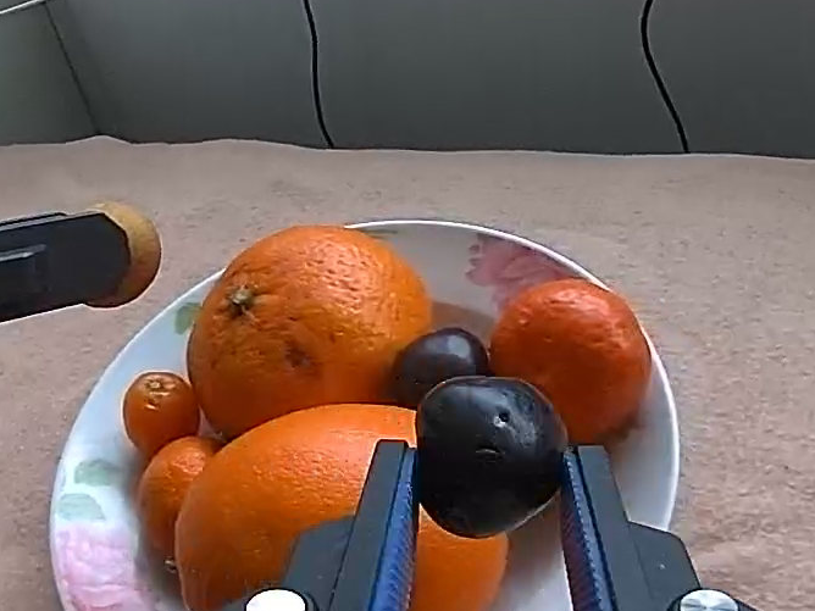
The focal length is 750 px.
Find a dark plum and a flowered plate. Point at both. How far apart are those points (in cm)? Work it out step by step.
Dark plum: at (492, 444), depth ≈ 11.4 cm
Flowered plate: at (120, 593), depth ≈ 17.2 cm
Offset across the image ≈ 11.5 cm
Depth offset = 17.2 - 11.4 = 5.8 cm
Distance = √(offset across the image² + depth offset²) = √(11.5² + 5.8²) = 12.9 cm
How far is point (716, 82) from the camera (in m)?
0.429
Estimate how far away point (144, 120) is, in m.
0.587
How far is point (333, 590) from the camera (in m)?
0.083
